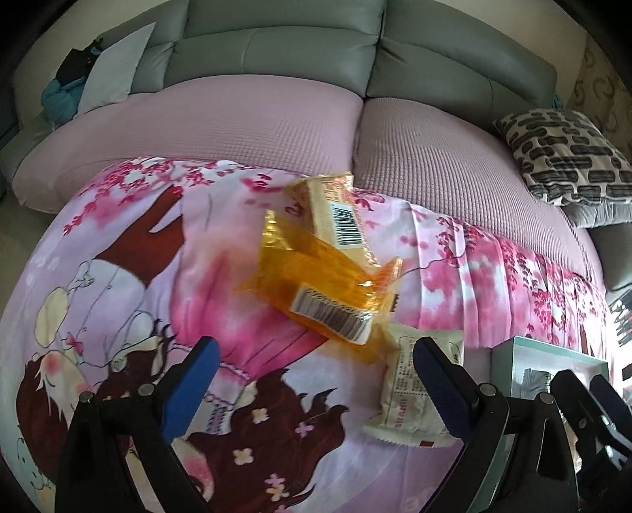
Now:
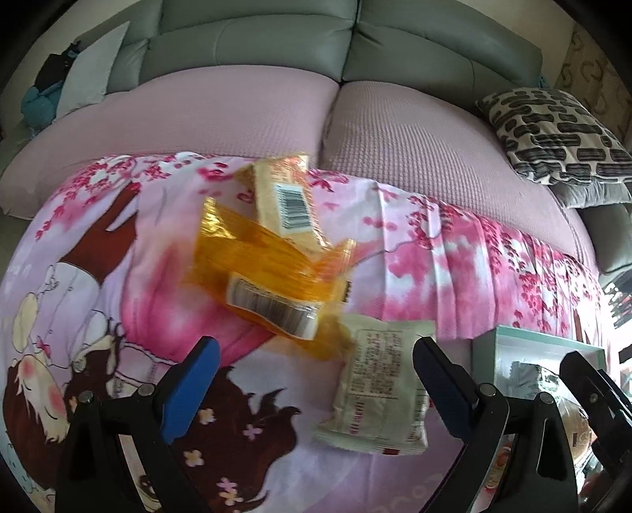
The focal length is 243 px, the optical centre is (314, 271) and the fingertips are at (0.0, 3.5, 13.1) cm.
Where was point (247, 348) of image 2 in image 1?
[301, 351]
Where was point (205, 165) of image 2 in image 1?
[248, 176]
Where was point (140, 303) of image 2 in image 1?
[192, 306]
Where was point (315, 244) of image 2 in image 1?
[365, 260]
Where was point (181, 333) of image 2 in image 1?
[236, 336]
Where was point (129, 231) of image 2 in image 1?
[176, 234]
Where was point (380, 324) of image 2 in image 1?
[418, 332]
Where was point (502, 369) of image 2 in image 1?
[516, 375]
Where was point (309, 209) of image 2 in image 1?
[359, 227]
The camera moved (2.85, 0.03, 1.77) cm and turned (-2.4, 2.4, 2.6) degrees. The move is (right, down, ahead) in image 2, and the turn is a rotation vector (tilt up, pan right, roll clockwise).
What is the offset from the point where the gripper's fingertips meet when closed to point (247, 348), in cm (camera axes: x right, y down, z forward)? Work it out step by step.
In image 1: (301, 351)
Lens distortion: too large to triangulate
Depth ≈ 14.2 cm
Right of the camera ≈ -4.2 cm
Down from the camera ≈ 4.8 cm
Offset = (right, down, depth) − fingertips = (-4.2, 4.8, 14.2) − (0.0, 3.5, 13.1) = (-4.2, 1.3, 1.1) cm
Between the fingers? maybe
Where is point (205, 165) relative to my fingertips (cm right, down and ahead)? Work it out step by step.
In image 1: (248, 176)
Lens distortion: too large to triangulate
Depth ≈ 22.0 cm
Right of the camera ≈ -11.6 cm
Down from the camera ≈ -11.2 cm
Offset = (right, down, depth) − fingertips = (-11.6, -11.2, 22.0) − (0.0, 3.5, 13.1) = (-11.6, -14.7, 8.9) cm
Between the fingers? no
